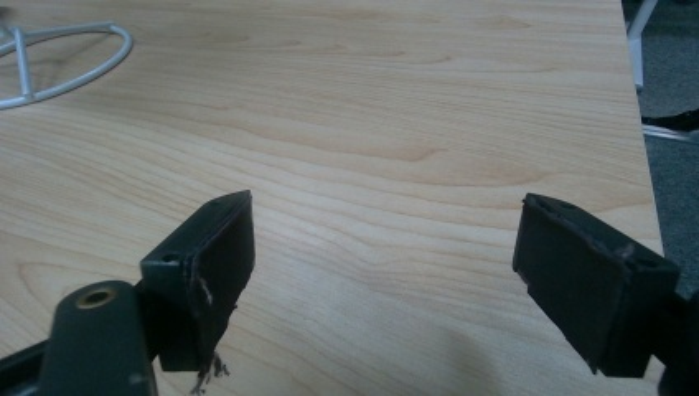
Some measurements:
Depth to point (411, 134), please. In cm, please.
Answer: 19.3cm
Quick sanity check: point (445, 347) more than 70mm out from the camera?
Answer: Yes
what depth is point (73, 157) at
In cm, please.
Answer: 20.8cm
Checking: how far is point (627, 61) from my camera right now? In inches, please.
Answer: 8.8in
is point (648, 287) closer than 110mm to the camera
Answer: Yes
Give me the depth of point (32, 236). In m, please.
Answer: 0.168m
